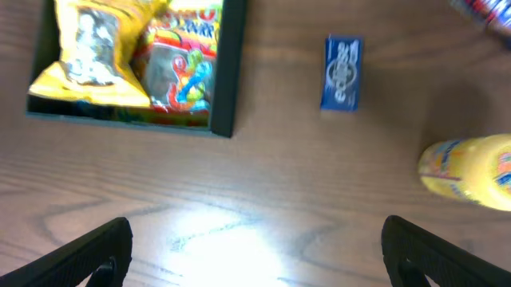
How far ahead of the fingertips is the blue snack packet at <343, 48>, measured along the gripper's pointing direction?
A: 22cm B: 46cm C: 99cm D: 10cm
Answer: A
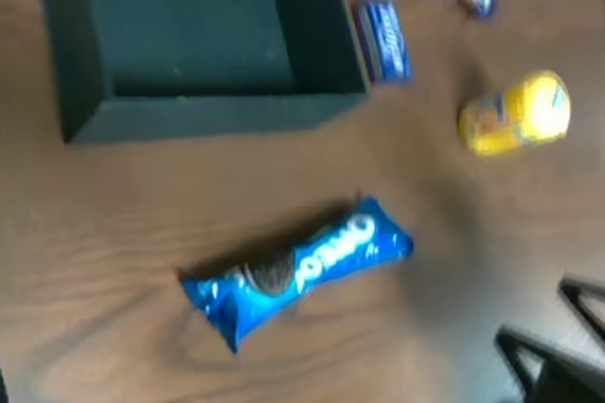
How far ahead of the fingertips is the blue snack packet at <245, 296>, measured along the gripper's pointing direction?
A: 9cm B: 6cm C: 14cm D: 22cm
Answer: D
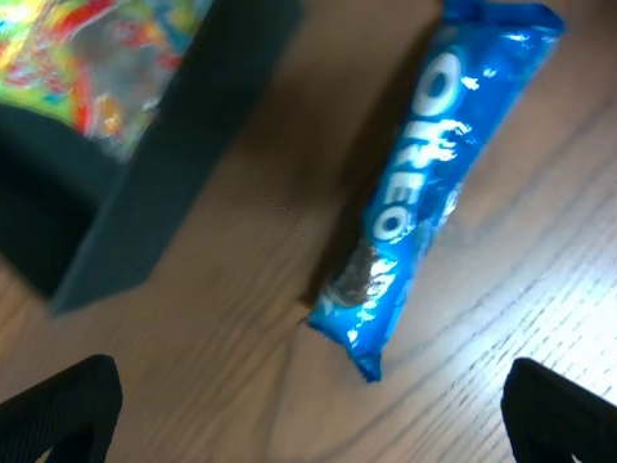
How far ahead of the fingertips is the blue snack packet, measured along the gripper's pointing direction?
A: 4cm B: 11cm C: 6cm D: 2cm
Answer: B
